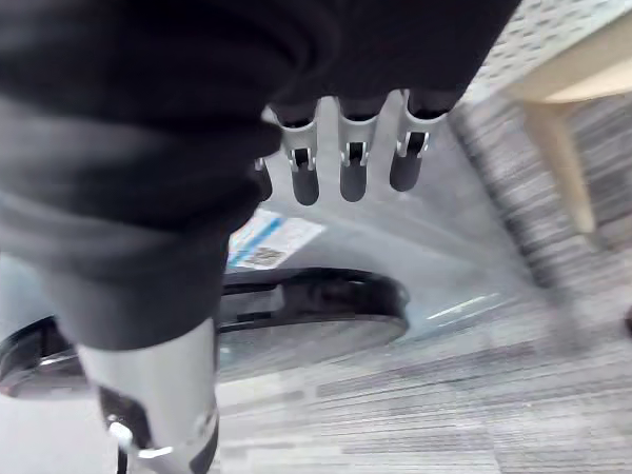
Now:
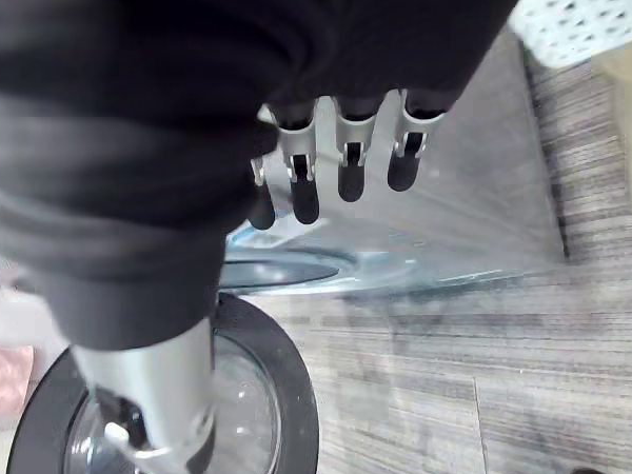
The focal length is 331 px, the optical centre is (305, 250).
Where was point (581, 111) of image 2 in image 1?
[514, 157]
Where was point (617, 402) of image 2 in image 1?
[627, 416]
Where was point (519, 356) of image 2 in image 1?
[523, 389]
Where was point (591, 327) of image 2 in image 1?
[580, 344]
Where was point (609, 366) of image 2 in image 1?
[608, 380]
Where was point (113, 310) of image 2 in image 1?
on the gripper
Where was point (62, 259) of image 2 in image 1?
on the gripper
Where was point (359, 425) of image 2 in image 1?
out of view
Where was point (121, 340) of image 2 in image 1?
on the gripper
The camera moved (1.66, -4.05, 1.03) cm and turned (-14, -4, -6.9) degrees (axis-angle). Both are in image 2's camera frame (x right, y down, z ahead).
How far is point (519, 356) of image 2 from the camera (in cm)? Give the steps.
Match in image 1: (523, 389)
Lens distortion: small
Without the rotation = (523, 389) rotated by (14, 4, 6.9) degrees = (525, 330)
Shift in y = 330 − 356 = -26 px
Pixels from centre = 330 − 250 = 80 px
Depth = (focal length × move down − pixels from centre × move ahead) ÷ shift = (331 × (-4.05) − 80 × 1.03) ÷ (-26) = (-1340.55 − 82.4) ÷ (-26) = -1422.95 ÷ (-26) = 54.7 cm
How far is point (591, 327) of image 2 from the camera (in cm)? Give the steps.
Match in image 1: (580, 344)
Lens distortion: small
Without the rotation = (580, 344) rotated by (14, 4, 6.9) degrees = (597, 297)
Shift in y = 297 − 327 = -30 px
Pixels from centre = 297 − 250 = 47 px
Depth = (focal length × move down − pixels from centre × move ahead) ÷ shift = (331 × (-4.05) − 47 × 1.03) ÷ (-30) = (-1340.55 − 48.41) ÷ (-30) = -1388.96 ÷ (-30) = 46.3 cm
